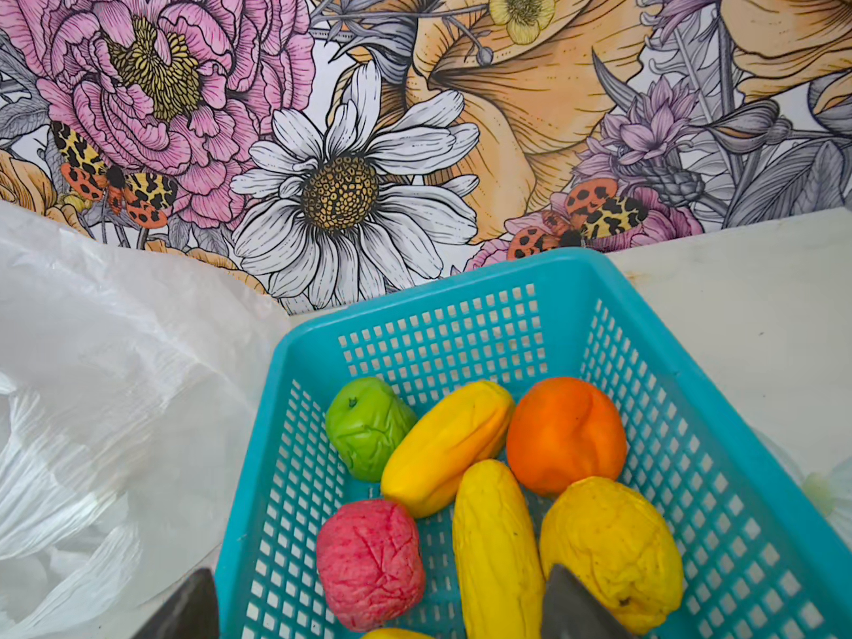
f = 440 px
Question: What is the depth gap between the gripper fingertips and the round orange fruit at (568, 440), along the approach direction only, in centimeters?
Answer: around 14.9 centimeters

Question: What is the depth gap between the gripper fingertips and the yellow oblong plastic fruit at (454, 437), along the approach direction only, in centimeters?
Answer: around 18.9 centimeters

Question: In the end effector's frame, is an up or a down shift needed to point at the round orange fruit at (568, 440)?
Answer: down

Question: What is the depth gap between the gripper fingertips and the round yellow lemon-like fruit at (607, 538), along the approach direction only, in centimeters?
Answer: around 8.9 centimeters

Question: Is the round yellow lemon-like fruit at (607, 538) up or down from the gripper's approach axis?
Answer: down

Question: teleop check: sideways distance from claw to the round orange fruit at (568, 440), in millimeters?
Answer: right 117 millimeters

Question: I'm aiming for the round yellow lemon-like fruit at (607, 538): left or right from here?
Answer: right

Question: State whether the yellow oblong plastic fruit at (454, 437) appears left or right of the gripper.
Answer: right

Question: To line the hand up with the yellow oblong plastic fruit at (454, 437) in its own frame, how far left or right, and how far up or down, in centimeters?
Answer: right 5.7 centimeters and down 11.3 centimeters

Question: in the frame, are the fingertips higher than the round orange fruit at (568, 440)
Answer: no

